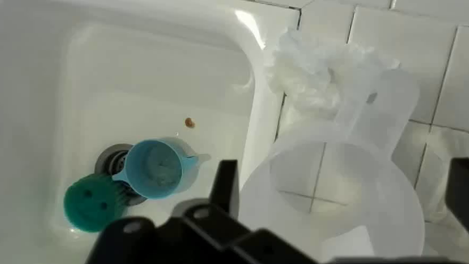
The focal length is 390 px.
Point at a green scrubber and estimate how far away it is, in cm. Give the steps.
Pixel: (96, 195)
Edge pixels: (68, 220), (119, 184)
Size in the image = √((119 - 68)² + (220 - 184)²) = 62 px
Physical size ≈ 11.0 cm
Depth = focal length · physical size / size in the image = 390 · 11.0 / 62 = 69.2 cm
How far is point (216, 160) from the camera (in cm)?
64.7
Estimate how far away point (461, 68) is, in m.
0.42
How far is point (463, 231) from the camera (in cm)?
45.1
